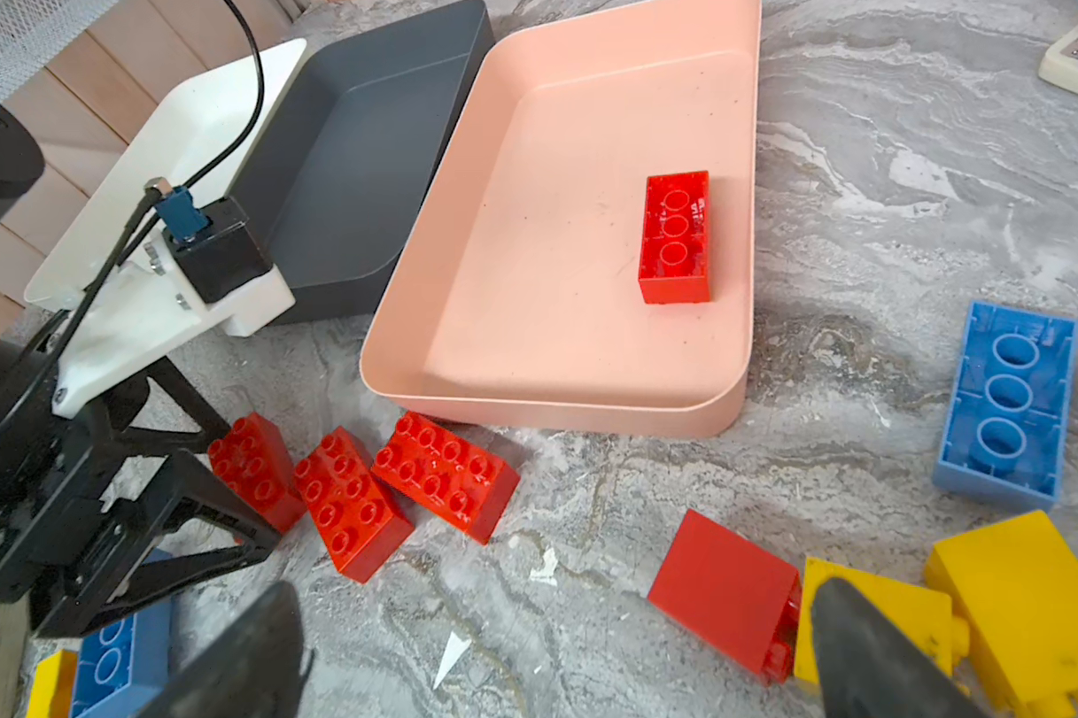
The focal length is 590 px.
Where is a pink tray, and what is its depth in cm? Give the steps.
Location: (516, 334)
Edge pixels: (428, 191), (752, 213)
Size in pixels = sqrt((752 - 428)**2 + (213 - 191)**2) = 325 px
Real size ~ 18.3 cm
Depth = focal length * real size / size in pixels = 590 * 18.3 / 325 = 33.2 cm
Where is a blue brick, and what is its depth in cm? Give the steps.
Location: (1006, 422)
Edge pixels: (992, 502), (1030, 312)
Size in pixels = sqrt((1030 - 992)**2 + (502 - 312)**2) = 194 px
Real size ~ 6.6 cm
Depth = focal length * real size / size in pixels = 590 * 6.6 / 194 = 20.1 cm
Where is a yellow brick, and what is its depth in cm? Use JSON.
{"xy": [1053, 647], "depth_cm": 15.5}
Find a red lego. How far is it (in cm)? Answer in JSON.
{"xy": [729, 588], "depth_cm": 18.9}
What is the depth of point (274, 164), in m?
0.48
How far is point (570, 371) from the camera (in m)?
0.29
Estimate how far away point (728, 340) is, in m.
0.27
